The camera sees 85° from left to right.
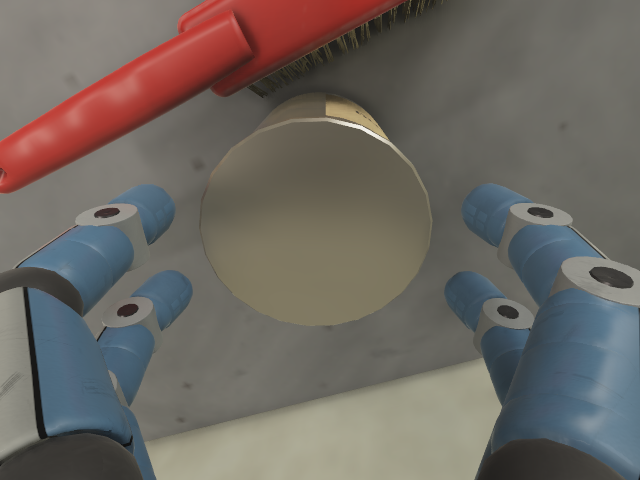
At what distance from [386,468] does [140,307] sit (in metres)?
0.242

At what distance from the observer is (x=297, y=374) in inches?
12.97

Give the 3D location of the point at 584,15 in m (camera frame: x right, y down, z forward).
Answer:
(0.145, -0.123, 0.193)

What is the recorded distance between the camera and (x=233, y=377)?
0.333 metres

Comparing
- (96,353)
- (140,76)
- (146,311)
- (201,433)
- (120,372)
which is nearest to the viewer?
(96,353)

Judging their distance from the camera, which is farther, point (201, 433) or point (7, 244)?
point (201, 433)

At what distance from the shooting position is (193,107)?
21.8cm

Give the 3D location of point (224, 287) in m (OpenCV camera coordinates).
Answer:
(-0.077, 0.038, 0.283)

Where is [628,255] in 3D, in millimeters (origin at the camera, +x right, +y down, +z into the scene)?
(232, 12, 264)

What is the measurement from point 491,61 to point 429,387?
26.1 centimetres

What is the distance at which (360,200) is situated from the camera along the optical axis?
0.438ft

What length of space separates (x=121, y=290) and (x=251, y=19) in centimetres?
23.6

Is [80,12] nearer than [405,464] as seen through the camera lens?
Yes

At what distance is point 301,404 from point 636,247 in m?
0.313

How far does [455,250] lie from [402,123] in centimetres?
10.5

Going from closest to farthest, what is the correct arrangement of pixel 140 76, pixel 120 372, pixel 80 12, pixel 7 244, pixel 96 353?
pixel 96 353 < pixel 120 372 < pixel 140 76 < pixel 80 12 < pixel 7 244

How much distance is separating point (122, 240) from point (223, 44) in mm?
93

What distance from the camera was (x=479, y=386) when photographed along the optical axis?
29.8cm

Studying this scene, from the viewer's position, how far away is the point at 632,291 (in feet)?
0.222

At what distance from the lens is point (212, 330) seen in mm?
305

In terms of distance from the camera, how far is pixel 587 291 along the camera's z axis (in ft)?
0.223

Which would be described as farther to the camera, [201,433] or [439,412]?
[201,433]

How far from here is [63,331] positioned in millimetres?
60
